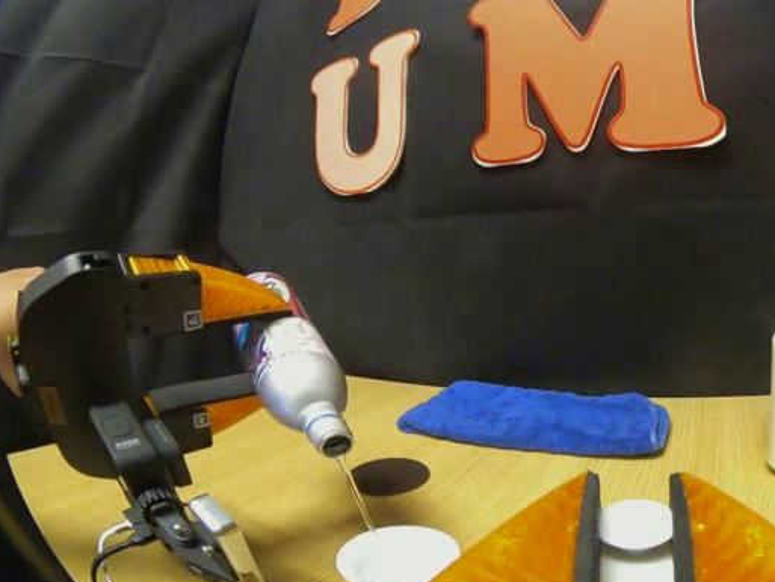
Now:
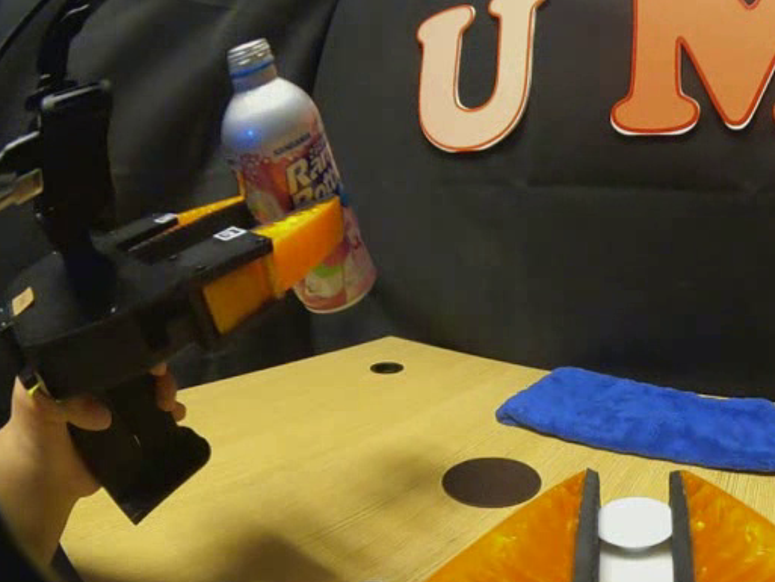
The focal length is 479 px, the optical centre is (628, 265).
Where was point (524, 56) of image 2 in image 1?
[400, 102]
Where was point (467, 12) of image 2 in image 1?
[351, 64]
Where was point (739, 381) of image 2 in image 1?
[616, 380]
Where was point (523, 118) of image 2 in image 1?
[402, 159]
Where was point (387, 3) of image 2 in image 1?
[285, 56]
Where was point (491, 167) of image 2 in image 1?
[380, 205]
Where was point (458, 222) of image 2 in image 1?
[357, 259]
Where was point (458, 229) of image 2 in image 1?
[357, 264]
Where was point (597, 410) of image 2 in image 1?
[483, 414]
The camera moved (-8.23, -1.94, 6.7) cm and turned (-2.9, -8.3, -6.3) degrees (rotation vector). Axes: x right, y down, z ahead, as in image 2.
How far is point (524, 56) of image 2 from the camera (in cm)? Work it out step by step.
Same point in image 1: (400, 102)
Lens distortion: too large to triangulate
Estimated depth ~ 64.4 cm
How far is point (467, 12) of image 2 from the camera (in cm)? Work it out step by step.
Same point in image 1: (351, 64)
Lens distortion: too large to triangulate
Estimated depth ~ 69.2 cm
